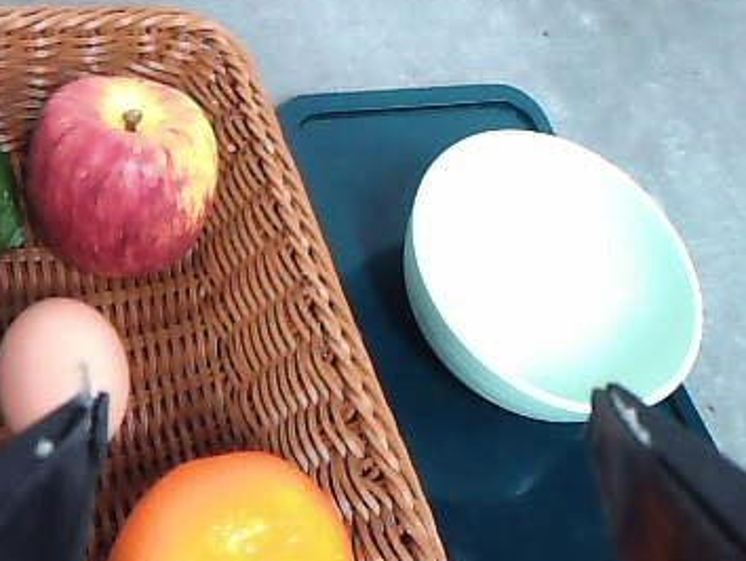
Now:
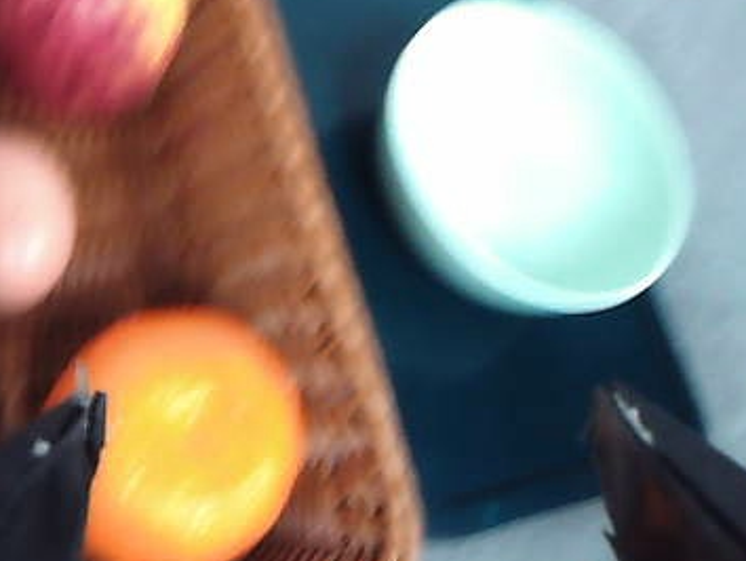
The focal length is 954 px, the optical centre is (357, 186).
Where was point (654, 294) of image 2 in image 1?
[685, 398]
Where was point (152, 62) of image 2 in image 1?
[192, 219]
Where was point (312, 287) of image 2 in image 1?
[353, 416]
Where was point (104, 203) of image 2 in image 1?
[154, 354]
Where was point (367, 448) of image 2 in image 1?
out of view
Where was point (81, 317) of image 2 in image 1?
[140, 464]
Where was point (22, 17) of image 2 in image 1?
[74, 192]
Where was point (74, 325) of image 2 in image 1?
[133, 472]
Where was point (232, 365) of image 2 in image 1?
[283, 500]
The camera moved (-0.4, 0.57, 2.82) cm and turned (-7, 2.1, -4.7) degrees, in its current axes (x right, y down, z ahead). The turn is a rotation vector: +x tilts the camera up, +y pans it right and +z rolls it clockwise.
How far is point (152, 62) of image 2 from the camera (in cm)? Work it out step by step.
Same point in image 1: (192, 219)
Lens distortion: small
With the camera's turn undone = (192, 219) rotated by (7, -2.1, 4.7) degrees = (158, 87)
Parallax in y = 87 − 62 = 25 px
Pixels from centre = 87 − 186 = -99 px
Depth = (focal length × move down − pixels from centre × move ahead) ÷ parallax = (954 × 0.57 − (-99) × 2.82) ÷ 25 = (543.78 − (-279.18)) ÷ 25 = 822.96 ÷ 25 = 32.9 cm
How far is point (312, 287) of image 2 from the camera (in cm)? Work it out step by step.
Same point in image 1: (353, 416)
Lens distortion: small
With the camera's turn undone = (353, 416) rotated by (7, -2.1, 4.7) degrees = (305, 293)
Parallax in x = 305 − 312 = -7 px, too small to triangulate
Estimated depth ≈ 32.0 cm
